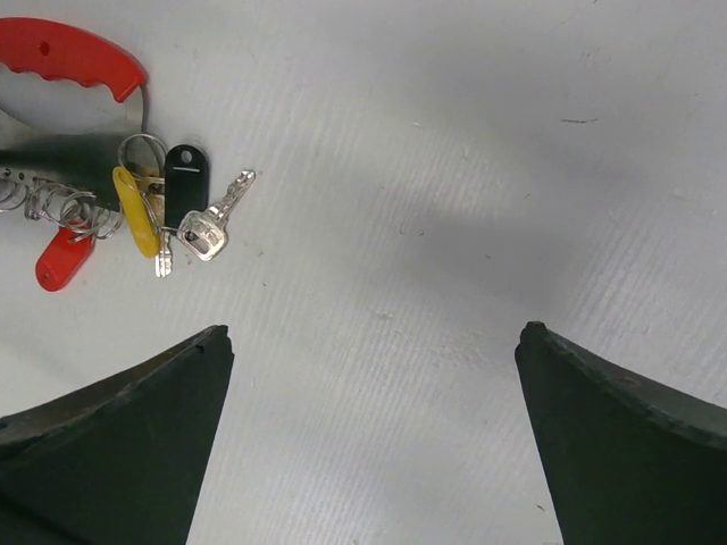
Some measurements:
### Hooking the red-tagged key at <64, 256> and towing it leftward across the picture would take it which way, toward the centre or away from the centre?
Away from the centre

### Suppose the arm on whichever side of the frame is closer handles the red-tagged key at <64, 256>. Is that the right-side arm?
No

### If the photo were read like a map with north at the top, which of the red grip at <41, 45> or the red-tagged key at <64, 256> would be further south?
The red-tagged key

